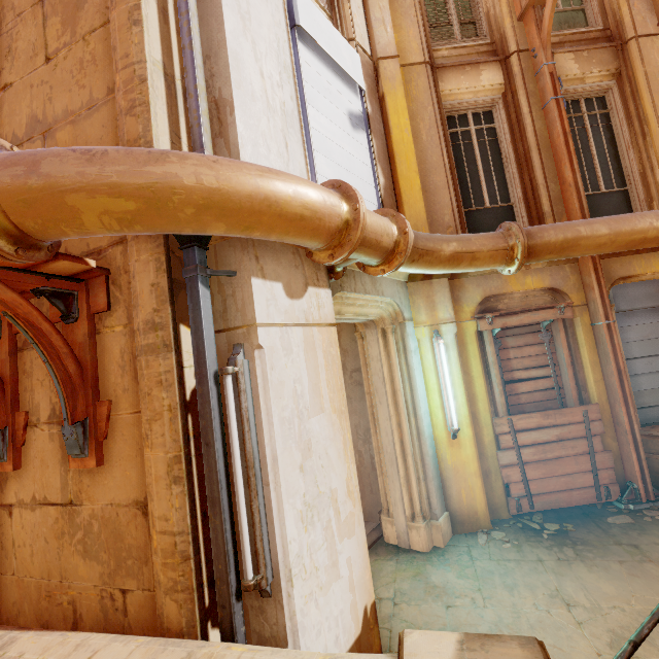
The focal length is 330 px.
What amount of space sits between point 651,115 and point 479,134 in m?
2.96

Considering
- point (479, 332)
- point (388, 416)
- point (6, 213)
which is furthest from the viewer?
point (479, 332)

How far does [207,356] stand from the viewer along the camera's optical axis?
2.33 metres

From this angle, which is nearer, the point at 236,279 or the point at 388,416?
the point at 236,279

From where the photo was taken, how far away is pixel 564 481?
16.9ft

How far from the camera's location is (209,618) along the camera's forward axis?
2336 millimetres

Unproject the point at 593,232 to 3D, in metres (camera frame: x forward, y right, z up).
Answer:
(4.47, 3.59, 1.32)

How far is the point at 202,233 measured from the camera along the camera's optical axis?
2.27 m

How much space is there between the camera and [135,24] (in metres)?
2.64

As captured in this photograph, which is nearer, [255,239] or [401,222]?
[255,239]

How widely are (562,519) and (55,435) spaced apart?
649cm

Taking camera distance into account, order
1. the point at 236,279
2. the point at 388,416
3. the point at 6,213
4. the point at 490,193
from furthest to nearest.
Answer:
the point at 490,193, the point at 388,416, the point at 236,279, the point at 6,213

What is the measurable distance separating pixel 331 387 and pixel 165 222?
1.90 metres

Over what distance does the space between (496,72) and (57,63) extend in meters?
6.88

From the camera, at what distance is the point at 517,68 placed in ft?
19.8

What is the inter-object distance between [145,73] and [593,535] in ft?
23.4

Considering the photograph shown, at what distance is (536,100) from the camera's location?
5.95 meters

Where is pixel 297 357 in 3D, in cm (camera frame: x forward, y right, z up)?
(282, -28, -24)

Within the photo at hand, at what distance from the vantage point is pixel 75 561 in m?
2.69

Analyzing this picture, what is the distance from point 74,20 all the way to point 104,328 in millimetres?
2918

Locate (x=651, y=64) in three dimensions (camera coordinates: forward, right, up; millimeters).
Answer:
(6043, 5901, 4863)

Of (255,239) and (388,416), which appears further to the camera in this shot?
(388,416)

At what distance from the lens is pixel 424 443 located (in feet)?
16.0
